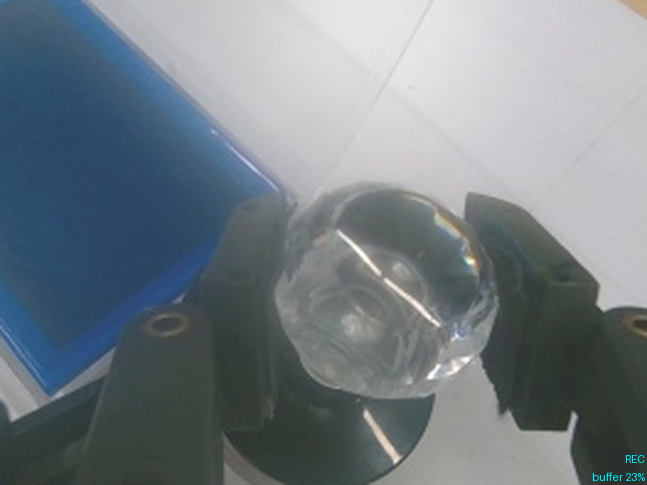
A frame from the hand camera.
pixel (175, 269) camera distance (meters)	0.15
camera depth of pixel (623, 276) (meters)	0.19
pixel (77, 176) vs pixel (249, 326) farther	pixel (77, 176)
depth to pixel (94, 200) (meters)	0.15
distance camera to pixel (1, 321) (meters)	0.13
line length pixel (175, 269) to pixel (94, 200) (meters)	0.03
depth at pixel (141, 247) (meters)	0.15
